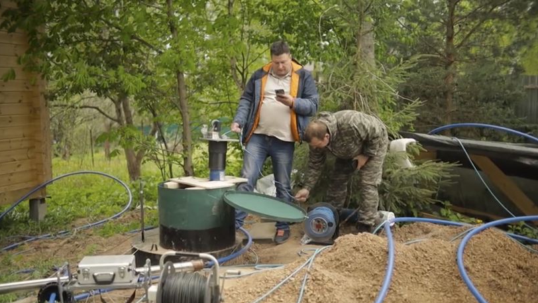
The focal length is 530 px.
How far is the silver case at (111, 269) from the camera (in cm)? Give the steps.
Edges: (77, 270), (135, 268)
Real size ≈ 33.7 cm
Size in the image = √((135 - 77)² + (270 - 268)²) = 58 px
Distance from the camera = focal length × real size / size in the image = 530 × 33.7 / 58 = 307.9 cm
